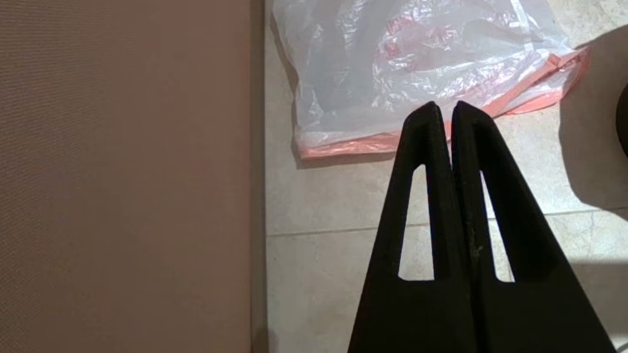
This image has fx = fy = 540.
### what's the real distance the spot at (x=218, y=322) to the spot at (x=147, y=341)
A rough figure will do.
5 inches

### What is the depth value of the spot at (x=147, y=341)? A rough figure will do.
17 inches, roughly.

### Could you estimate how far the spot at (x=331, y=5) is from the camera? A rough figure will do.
That's 27 inches.

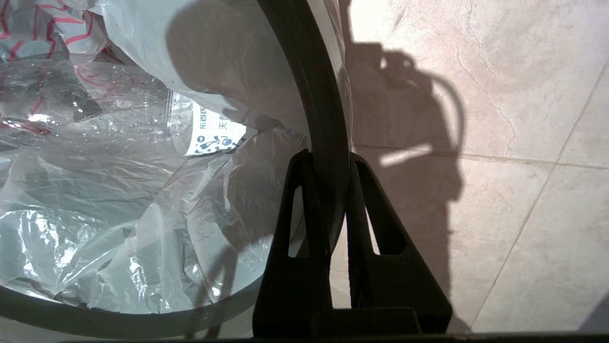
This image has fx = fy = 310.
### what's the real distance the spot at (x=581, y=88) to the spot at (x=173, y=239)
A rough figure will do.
17 inches

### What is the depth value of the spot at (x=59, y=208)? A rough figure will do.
8 inches, roughly.

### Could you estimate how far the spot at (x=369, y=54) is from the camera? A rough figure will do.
That's 14 inches.

